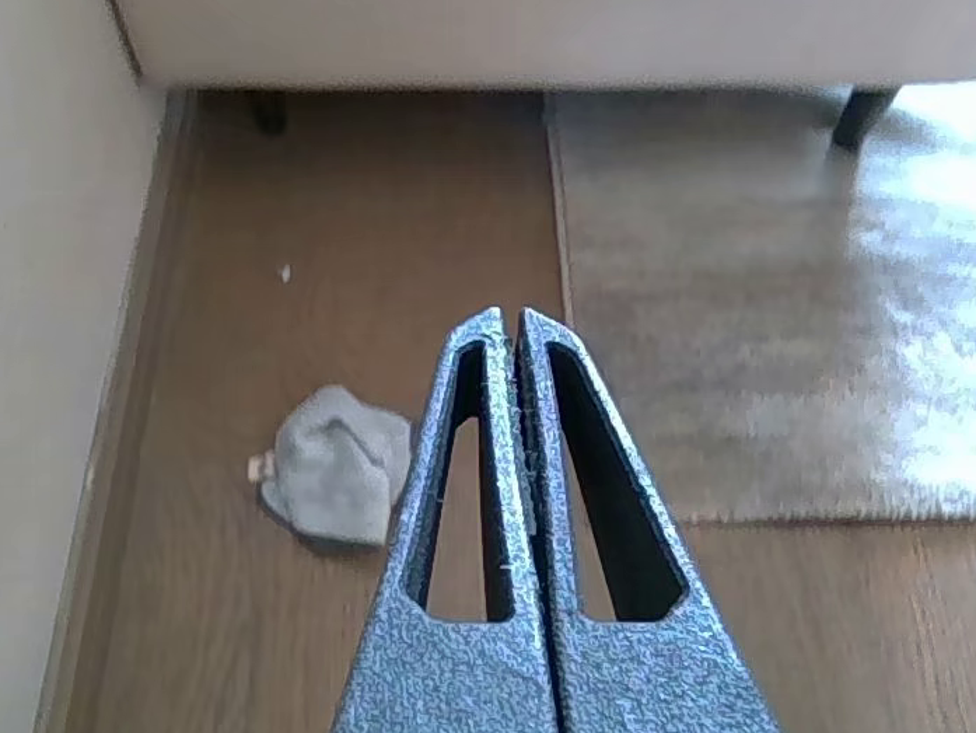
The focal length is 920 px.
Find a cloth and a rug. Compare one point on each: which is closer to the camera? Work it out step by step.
Cloth: pixel (335, 474), depth ≈ 75.9 cm
Rug: pixel (934, 334), depth ≈ 88.1 cm
Compare the depths: 75.9 < 88.1
Answer: cloth
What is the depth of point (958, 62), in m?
0.834
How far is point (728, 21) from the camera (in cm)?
79.3
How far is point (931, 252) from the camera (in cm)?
93.1
